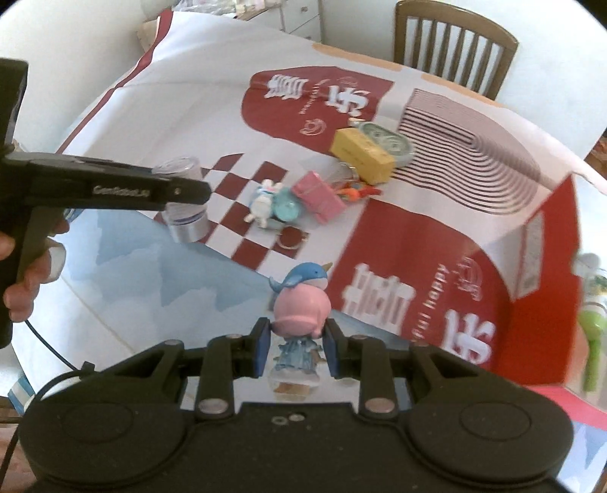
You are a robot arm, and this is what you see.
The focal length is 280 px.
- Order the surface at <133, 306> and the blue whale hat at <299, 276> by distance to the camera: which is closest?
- The blue whale hat at <299, 276>.
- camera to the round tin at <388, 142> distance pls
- About 0.315 meters.
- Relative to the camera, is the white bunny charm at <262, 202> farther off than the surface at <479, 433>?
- Yes.
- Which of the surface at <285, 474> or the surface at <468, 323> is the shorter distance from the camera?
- The surface at <285, 474>.
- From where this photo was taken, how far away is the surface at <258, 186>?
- About 0.317 meters.
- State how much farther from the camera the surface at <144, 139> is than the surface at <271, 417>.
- About 0.342 meters.
